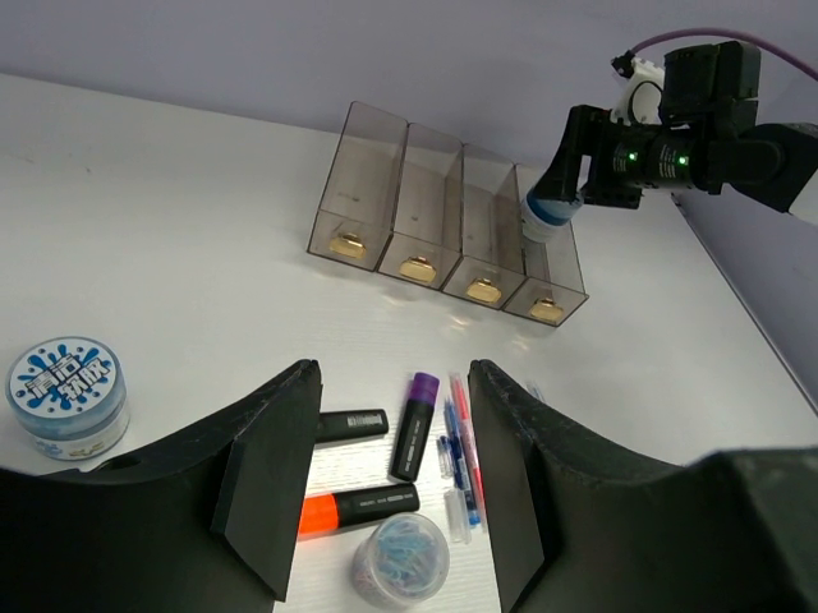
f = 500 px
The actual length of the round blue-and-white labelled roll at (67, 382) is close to 8.5 centimeters.
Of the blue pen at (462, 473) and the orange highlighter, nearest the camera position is the orange highlighter.
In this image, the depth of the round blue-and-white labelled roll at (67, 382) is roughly 31.8 centimeters.
